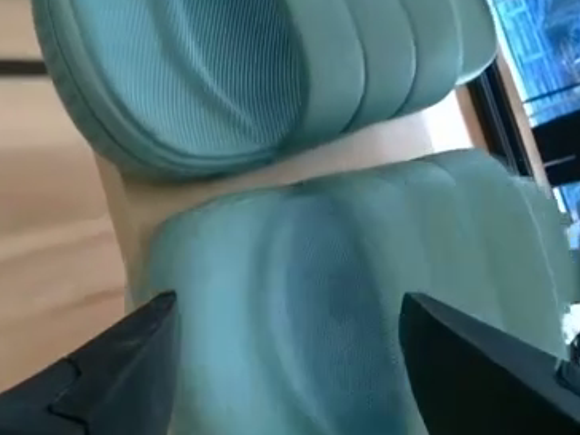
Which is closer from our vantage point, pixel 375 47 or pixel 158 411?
pixel 158 411

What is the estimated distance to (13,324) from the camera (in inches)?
9.77

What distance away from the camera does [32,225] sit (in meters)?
0.267

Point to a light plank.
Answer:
[386,147]

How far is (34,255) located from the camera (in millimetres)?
264

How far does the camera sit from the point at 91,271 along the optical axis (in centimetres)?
28.6

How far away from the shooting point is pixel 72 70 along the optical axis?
12.2 cm

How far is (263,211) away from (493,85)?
0.699 m

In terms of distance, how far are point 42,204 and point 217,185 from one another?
0.560ft

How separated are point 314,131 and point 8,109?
20.8 centimetres

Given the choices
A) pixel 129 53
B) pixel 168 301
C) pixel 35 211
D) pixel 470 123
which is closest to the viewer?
pixel 168 301

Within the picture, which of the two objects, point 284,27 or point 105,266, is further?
point 105,266

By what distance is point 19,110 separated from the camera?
0.907 ft

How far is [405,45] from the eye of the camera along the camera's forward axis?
0.544 ft

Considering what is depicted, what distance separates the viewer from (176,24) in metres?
0.139

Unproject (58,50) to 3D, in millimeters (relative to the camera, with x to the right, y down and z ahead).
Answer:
(-58, -42, 123)

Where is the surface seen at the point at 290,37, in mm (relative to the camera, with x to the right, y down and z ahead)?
(0, -49, 141)

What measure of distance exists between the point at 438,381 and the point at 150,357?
4.7cm
